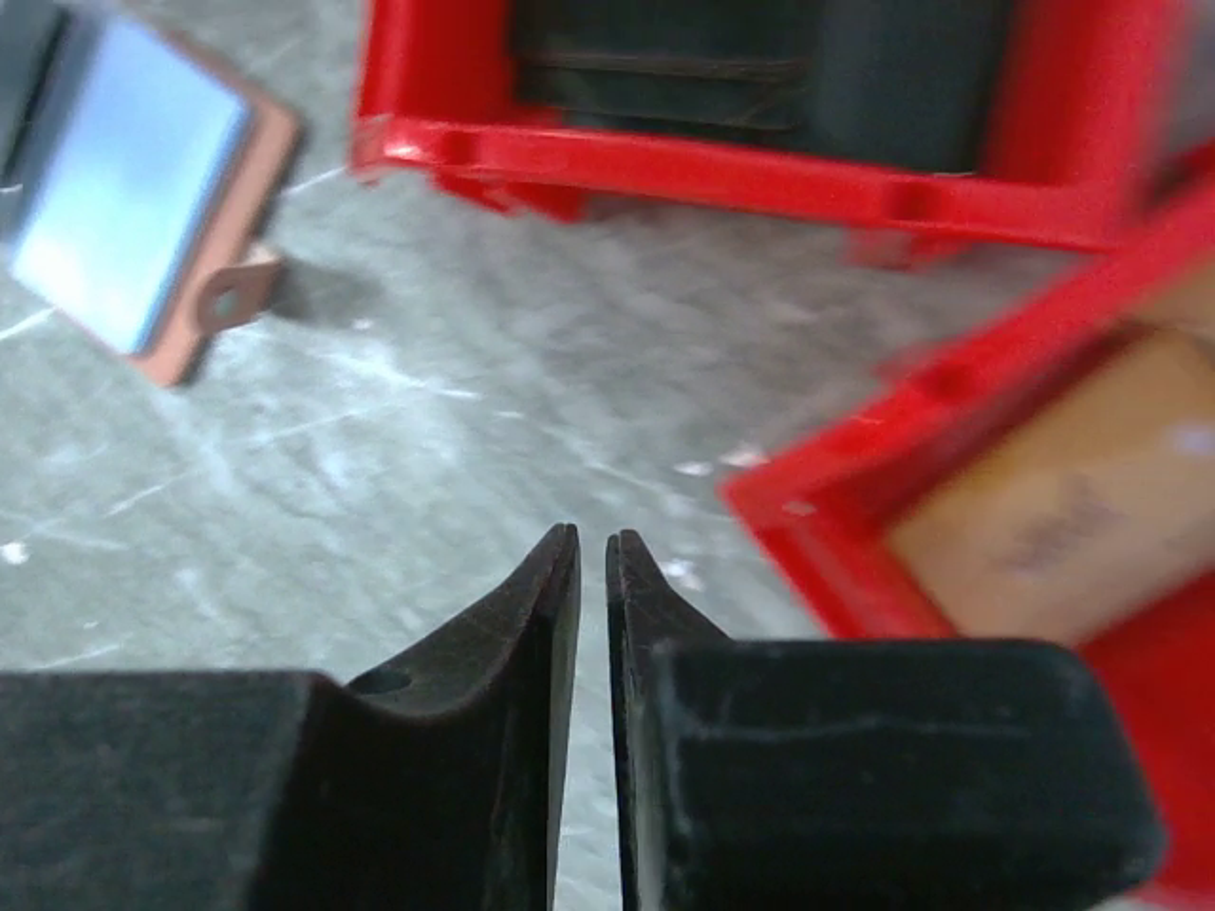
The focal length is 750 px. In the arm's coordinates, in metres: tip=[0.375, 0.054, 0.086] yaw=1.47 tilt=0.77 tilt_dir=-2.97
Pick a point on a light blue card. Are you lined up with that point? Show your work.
Light blue card: at (149, 133)
Where the gripper would land if lowered vertically: (680, 468)
Error right in the picture ≈ -0.173 m
Error up in the picture ≈ 0.105 m
Picture right, in the arm's axes = (cos(yaw), sin(yaw)) = (cos(1.47), sin(1.47)) = (0.101, 0.995)
Picture up, in the arm's axes = (-sin(yaw), cos(yaw)) = (-0.995, 0.101)
Move = error right × picture right + error up × picture up = -0.173 × (0.101, 0.995) + 0.105 × (-0.995, 0.101) = (-0.122, -0.162) m
New position = tip + move = (0.375, 0.054) + (-0.122, -0.162) = (0.253, -0.108) m
Length of the move = √((-0.122)² + (-0.162)²) = 0.203 m
Lined up (within 0.02 m)? 0.203 ≥ 0.02, so no
